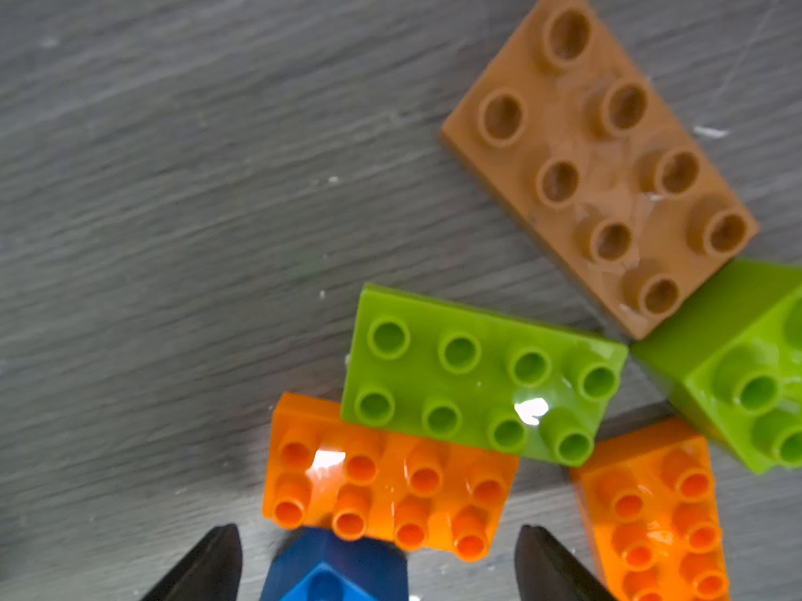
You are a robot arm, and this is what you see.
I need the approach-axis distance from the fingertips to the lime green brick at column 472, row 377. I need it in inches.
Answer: About 0.4 in
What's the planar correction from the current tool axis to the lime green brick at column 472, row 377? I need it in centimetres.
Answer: Right by 1.8 cm, up by 4.1 cm
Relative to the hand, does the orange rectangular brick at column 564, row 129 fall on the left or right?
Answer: Right
